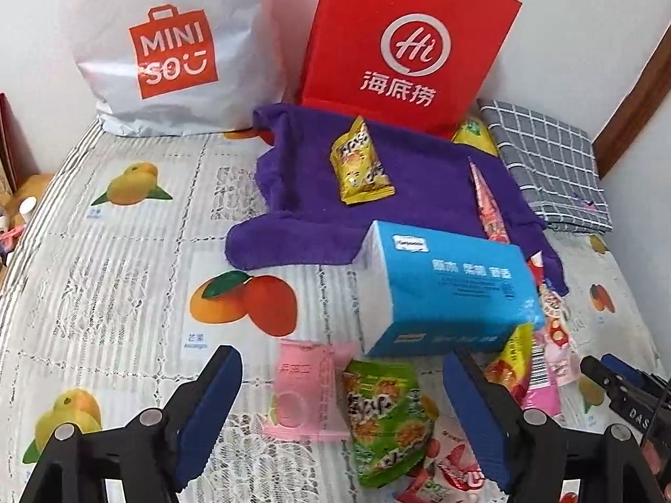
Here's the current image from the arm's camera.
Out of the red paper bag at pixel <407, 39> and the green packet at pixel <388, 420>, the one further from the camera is the red paper bag.
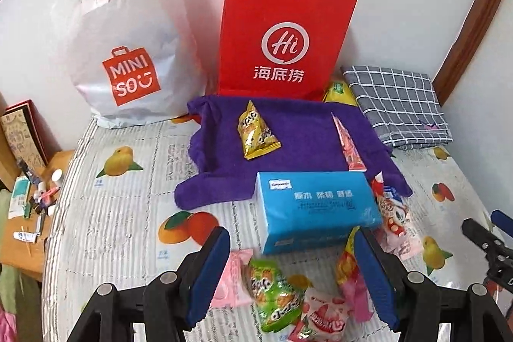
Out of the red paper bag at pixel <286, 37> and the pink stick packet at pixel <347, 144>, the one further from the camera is the pink stick packet.
